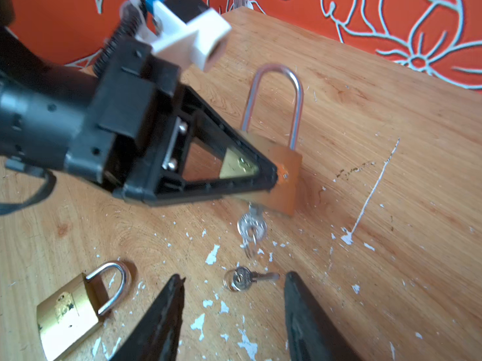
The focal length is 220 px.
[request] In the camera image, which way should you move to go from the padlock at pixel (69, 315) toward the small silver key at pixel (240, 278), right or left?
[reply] right
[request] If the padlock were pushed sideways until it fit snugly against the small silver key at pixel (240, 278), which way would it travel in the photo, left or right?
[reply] right
